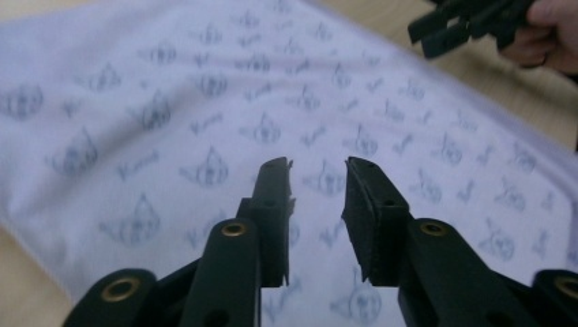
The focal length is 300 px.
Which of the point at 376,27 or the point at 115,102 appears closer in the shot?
the point at 115,102

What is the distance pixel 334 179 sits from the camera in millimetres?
215

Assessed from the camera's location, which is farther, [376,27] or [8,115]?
[376,27]

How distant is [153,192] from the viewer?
179mm

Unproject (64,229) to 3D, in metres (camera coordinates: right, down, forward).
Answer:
(-0.120, 0.035, 0.157)

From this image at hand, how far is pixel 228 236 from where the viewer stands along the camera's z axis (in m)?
0.068

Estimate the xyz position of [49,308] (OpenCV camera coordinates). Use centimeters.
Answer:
(-11.2, 6.8, 13.7)

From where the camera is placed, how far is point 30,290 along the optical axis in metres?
0.139

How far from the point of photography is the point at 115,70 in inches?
8.89

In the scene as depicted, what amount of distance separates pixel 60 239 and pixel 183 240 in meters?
0.061

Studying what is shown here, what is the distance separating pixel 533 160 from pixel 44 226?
0.383 metres

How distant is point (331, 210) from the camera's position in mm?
200

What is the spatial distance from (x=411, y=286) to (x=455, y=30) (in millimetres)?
303

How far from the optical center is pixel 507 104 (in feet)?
1.059

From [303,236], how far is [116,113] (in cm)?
15.3

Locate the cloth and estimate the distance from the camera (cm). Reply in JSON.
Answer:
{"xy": [205, 102], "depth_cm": 22.8}

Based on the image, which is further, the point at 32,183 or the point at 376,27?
the point at 376,27

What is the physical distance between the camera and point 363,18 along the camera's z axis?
0.361 m
